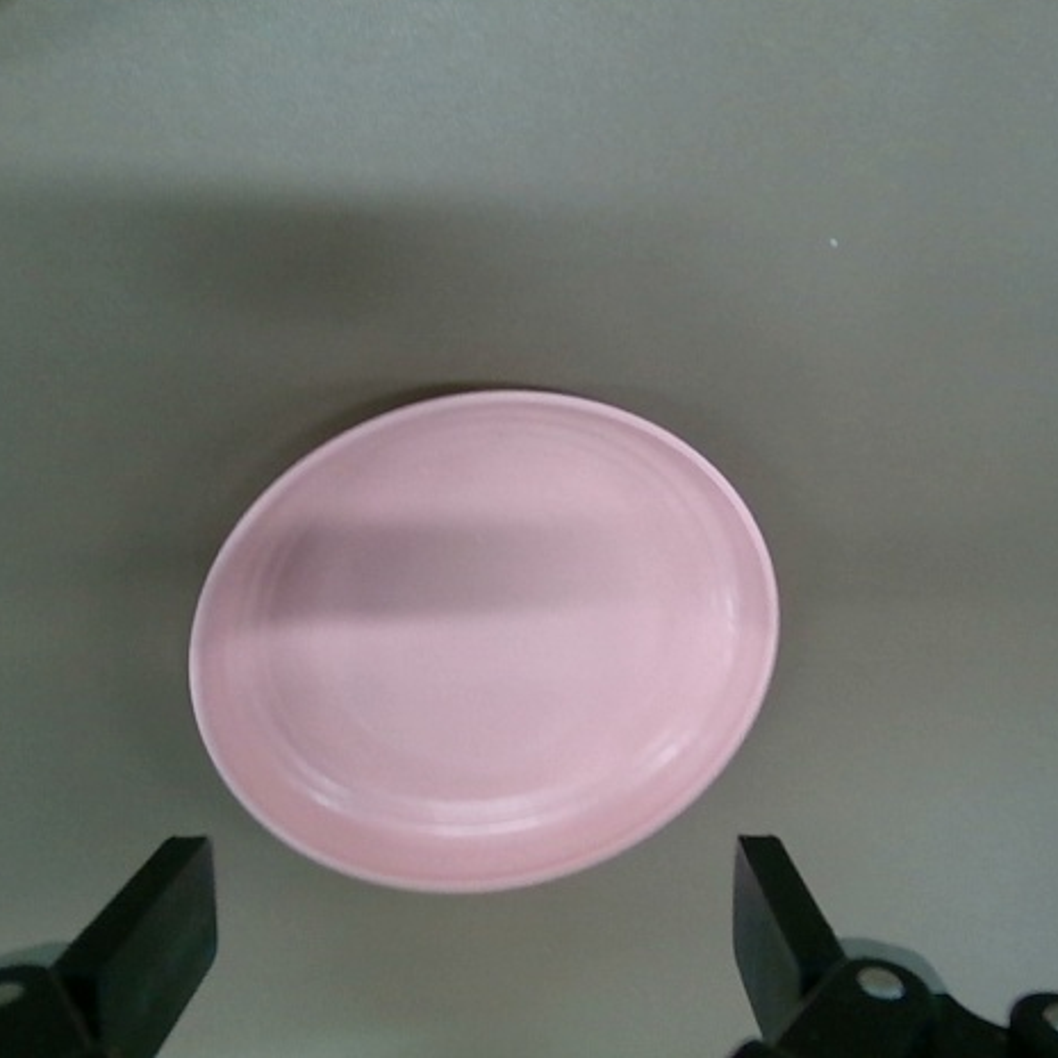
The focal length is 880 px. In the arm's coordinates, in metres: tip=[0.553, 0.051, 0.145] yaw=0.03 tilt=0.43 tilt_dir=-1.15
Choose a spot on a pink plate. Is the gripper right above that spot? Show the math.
Pink plate: at (485, 635)
Where the gripper would land: (423, 507)
Offset right in the image ≈ 0.018 m
Offset up in the image ≈ -0.054 m
Image right, in the arm's axes = (cos(yaw), sin(yaw)) = (cos(0.03), sin(0.03)) = (1.000, 0.030)
Image up, in the arm's axes = (-sin(yaw), cos(yaw)) = (-0.030, 1.000)
Move = offset right × image right + offset up × image up = 0.018 × (1.000, 0.030) + (-0.054) × (-0.030, 1.000) = (0.020, -0.053) m
New position = tip + move = (0.553, 0.051) + (0.020, -0.053) = (0.573, -0.002) m
Distance to move = √(0.020² + (-0.053)²) = 0.057 m
Lined up (within 0.02 m)? 0.057 ≥ 0.02, so no
